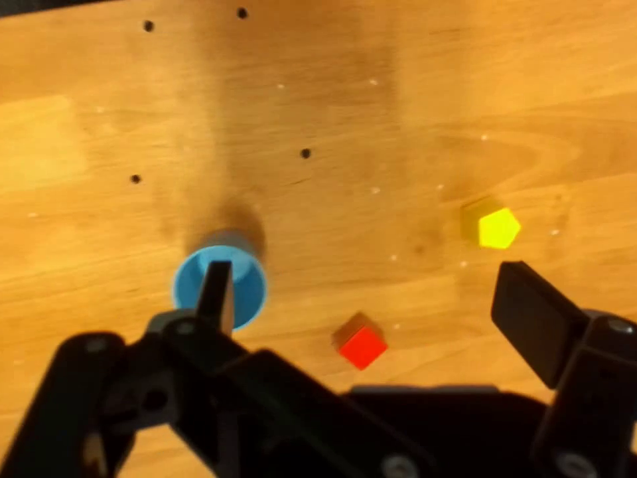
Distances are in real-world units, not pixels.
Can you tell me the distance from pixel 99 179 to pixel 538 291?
43.4 cm

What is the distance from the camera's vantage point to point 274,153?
0.479 m

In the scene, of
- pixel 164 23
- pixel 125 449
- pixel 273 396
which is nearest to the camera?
pixel 273 396

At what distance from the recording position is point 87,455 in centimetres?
7.6

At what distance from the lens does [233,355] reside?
9.9 cm

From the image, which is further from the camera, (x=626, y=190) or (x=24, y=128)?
(x=626, y=190)

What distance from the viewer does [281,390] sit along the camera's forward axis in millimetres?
86

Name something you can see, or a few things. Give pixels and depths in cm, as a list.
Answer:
- red block (362, 346): 53.0 cm
- blue cup (249, 286): 46.9 cm

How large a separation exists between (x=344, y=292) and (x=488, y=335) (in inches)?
6.82

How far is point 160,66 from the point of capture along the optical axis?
445mm

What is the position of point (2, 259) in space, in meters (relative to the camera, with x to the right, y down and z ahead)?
(-0.323, 0.021, 0.476)

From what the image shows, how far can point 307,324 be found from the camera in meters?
0.533

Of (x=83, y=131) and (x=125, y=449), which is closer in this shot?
(x=125, y=449)

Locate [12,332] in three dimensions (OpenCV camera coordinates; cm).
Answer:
(-32.8, 10.0, 49.8)

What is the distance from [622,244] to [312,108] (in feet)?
1.194

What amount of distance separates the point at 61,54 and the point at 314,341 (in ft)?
1.252

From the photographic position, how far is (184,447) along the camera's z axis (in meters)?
0.559

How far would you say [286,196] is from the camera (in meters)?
0.493
